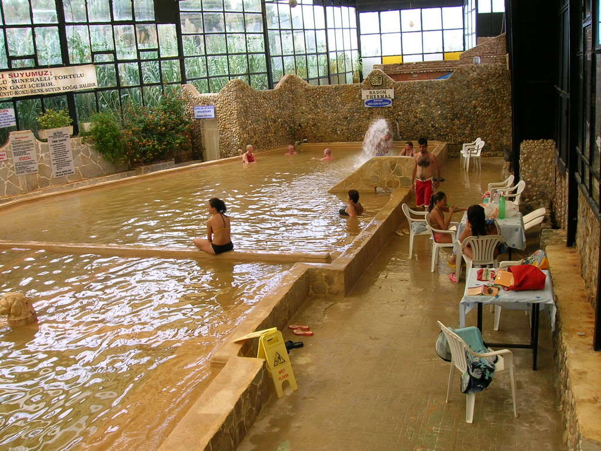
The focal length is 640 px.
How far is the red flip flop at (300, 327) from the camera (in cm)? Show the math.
Edges: (288, 326), (310, 328)
True size ≈ 24.2 cm
Size in pixels = sqrt((310 - 288)^2 + (328 - 326)^2) = 22 px
Distance from the camera = focal length * true size / size in pixels = 640 * 24.2 / 22 = 704.0 cm
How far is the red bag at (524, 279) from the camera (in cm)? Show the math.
Edges: (512, 277), (546, 277)
True size ≈ 30.1 cm
Size in pixels = 546 - 512 = 34 px
Distance from the camera = focal length * true size / size in pixels = 640 * 30.1 / 34 = 566.6 cm
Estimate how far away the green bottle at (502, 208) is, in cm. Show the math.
Edges: (501, 195), (501, 219)
True size ≈ 32.5 cm
Size in pixels = 219 - 195 = 24 px
Distance from the camera = focal length * true size / size in pixels = 640 * 32.5 / 24 = 866.7 cm
